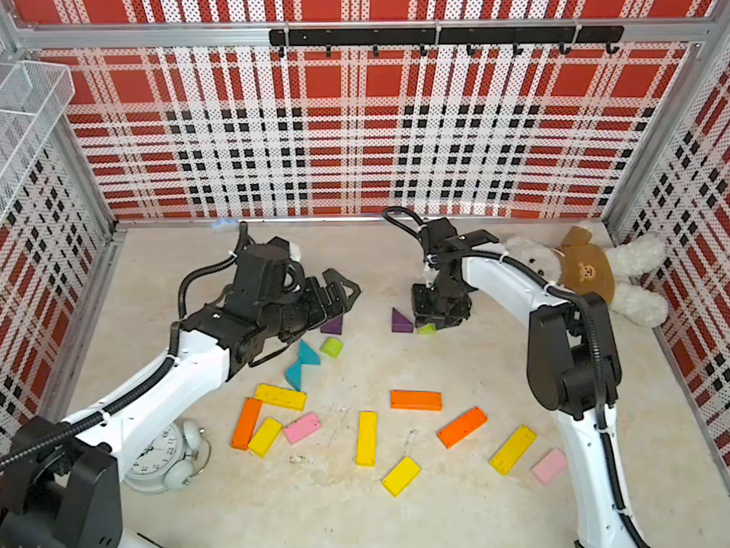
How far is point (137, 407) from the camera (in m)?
0.491
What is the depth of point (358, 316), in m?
1.068
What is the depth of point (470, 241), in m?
0.796
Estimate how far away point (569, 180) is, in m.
1.201
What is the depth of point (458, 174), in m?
1.206
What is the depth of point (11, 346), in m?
0.922
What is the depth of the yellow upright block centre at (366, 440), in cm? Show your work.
Endpoints: (366, 411), (366, 469)
Real size ~ 9.4 cm
Size in the image = 469 - 411 = 58 px
Focal length ~ 530 px
Distance from the camera = focal length * real size / size in the image = 530 * 9.4 / 58 = 85.9 cm
